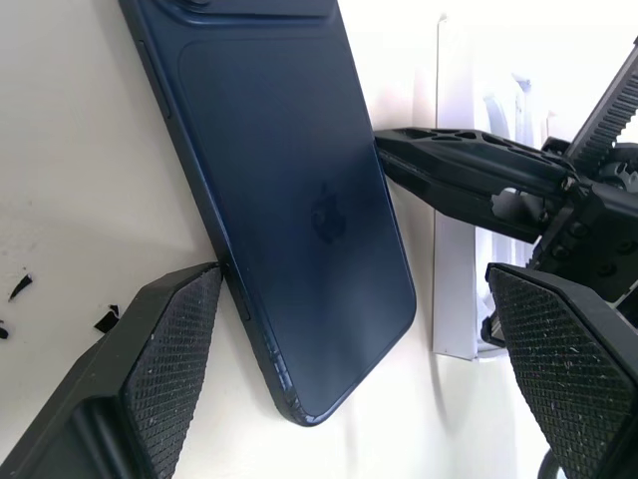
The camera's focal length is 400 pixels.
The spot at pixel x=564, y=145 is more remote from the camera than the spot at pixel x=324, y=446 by 21 mm.
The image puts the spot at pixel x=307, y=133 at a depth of 117 mm.
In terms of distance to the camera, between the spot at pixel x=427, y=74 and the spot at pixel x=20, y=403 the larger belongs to the spot at pixel x=427, y=74.
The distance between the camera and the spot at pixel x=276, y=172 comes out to 107 mm.
